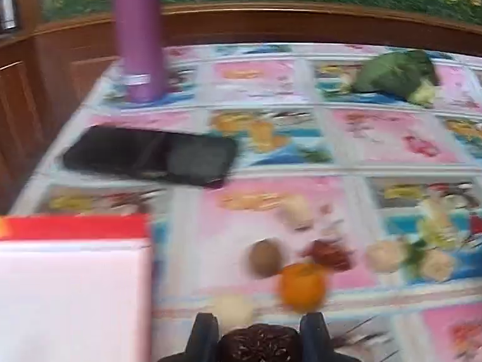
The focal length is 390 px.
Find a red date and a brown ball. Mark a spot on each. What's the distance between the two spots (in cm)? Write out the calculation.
Red date: at (331, 255), depth ≈ 25.9 cm
Brown ball: at (265, 258), depth ≈ 25.0 cm
Difference across the image ≈ 4.5 cm
Depth difference = 25.9 - 25.0 = 0.9 cm
Straight-line distance = sqrt(difference across the image^2 + depth difference^2) = sqrt(4.5^2 + 0.9^2) = 4.6 cm
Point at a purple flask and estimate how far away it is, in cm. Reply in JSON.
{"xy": [137, 19], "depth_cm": 40.8}
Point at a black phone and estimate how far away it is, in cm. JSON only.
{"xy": [152, 155], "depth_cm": 34.8}
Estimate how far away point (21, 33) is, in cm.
111.0
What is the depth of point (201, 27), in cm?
116.5
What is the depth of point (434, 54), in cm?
58.2
